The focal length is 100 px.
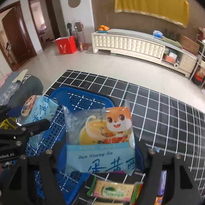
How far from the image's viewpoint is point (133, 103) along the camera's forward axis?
0.349 meters

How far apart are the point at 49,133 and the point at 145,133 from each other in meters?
0.298

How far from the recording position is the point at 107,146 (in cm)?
8.5

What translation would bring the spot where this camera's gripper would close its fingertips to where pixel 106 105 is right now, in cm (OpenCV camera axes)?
(1.0, -3.6, 8.2)

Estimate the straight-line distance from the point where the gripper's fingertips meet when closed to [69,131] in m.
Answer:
0.046

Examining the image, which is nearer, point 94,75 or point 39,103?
point 39,103

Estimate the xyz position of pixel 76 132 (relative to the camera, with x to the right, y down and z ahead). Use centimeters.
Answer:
(-2.7, 3.2, 9.5)

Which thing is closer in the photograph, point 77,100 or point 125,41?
point 77,100

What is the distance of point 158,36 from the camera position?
0.943 m

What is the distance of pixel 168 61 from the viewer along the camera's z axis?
1.109m

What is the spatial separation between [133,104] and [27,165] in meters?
0.350

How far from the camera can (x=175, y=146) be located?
235mm

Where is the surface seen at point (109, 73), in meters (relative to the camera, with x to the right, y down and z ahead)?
(0.088, -0.361, 1.159)

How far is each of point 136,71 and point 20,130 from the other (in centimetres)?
128.3

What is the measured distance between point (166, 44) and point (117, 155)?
1479 mm

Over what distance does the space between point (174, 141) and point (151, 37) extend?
4.501 ft

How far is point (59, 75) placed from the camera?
1246 mm

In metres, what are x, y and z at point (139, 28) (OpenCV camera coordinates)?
(0.614, -1.225, 1.151)

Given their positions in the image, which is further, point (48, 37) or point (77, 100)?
point (48, 37)

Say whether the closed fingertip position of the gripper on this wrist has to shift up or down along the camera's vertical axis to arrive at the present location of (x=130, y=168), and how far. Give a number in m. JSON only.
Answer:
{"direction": "down", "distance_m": 0.021}

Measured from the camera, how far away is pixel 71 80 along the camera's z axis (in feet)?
1.479

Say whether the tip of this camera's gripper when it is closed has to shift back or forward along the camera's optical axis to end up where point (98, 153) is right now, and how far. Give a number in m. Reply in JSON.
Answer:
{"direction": "back", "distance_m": 0.045}

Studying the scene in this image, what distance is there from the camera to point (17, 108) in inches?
5.07

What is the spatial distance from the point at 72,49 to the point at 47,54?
2.760ft

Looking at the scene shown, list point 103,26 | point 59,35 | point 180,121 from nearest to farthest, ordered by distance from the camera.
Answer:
1. point 180,121
2. point 103,26
3. point 59,35

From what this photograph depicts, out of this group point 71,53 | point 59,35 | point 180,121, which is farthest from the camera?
point 59,35

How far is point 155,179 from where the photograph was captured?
4.0 cm
